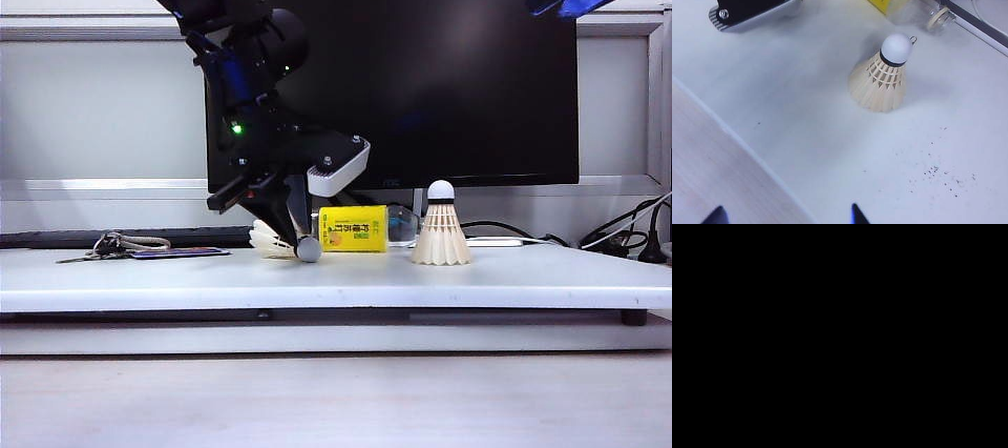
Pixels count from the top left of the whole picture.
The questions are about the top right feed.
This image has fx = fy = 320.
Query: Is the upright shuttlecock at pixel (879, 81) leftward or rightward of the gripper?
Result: right
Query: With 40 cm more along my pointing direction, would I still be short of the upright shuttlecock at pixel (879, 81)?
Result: no
